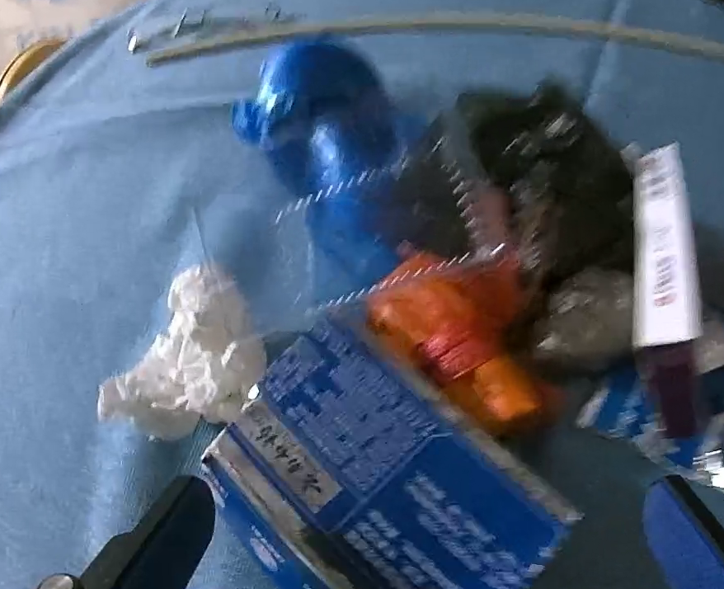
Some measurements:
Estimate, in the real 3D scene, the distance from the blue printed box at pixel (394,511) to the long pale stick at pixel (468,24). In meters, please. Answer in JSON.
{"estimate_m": 0.338}
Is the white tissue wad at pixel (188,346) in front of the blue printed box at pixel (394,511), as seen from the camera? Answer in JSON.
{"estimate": false}
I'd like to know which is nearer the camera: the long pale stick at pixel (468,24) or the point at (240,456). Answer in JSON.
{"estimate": "point at (240,456)"}
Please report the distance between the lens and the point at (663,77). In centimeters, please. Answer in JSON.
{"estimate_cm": 29.5}
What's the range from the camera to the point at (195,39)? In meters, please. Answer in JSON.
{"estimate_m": 0.350}
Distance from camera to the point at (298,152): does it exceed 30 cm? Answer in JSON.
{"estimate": false}
